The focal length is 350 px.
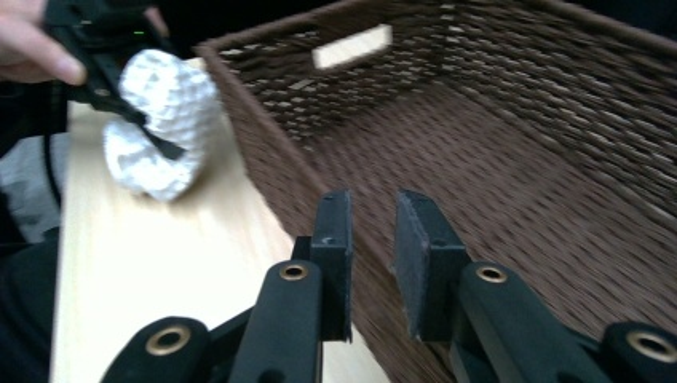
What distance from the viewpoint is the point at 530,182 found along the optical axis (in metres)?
0.289

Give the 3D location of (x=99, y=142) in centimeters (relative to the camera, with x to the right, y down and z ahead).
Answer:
(-24.2, -5.1, 35.1)

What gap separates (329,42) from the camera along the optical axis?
28.0cm

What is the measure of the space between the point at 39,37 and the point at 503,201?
36.1 centimetres

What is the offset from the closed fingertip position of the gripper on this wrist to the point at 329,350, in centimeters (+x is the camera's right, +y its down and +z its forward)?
(-1.4, 9.0, 10.3)

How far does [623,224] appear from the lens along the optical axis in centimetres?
25.9

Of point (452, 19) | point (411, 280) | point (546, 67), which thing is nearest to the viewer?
point (411, 280)

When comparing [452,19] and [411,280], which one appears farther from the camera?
[452,19]

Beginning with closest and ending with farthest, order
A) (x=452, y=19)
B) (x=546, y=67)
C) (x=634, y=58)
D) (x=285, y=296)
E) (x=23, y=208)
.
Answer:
1. (x=285, y=296)
2. (x=634, y=58)
3. (x=546, y=67)
4. (x=452, y=19)
5. (x=23, y=208)

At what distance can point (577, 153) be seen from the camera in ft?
0.958

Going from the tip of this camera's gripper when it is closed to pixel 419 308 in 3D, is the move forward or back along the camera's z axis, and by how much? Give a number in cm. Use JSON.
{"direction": "back", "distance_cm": 3.4}

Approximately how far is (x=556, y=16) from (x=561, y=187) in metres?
0.134

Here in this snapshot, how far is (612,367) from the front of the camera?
0.178ft

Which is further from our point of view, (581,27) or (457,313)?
(581,27)

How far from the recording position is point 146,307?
0.235 meters

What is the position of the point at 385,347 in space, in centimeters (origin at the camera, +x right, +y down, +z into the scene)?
(2.5, 8.0, 17.9)

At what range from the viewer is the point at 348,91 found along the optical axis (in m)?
0.323

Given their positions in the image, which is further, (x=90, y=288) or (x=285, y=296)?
(x=90, y=288)

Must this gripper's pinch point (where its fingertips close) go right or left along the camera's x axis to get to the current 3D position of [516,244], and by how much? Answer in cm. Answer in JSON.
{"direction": "right", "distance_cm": 12.2}

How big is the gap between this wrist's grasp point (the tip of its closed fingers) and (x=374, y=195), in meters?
0.173

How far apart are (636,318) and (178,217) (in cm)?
33.2

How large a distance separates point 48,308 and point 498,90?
0.462 m

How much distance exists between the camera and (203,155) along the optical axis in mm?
283

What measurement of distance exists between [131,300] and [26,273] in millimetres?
175

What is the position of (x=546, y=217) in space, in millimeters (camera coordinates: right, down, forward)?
(162, 19, 266)

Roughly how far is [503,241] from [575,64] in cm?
15.0

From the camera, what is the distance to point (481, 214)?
269 mm
